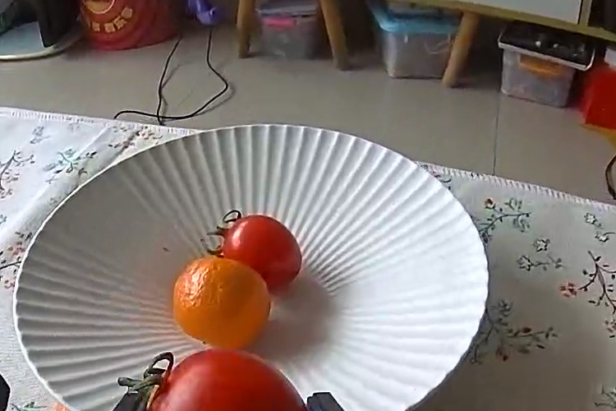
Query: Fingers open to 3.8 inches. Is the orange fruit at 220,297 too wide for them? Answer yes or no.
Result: No.
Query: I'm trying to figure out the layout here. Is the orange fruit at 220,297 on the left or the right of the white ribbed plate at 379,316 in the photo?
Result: Left.
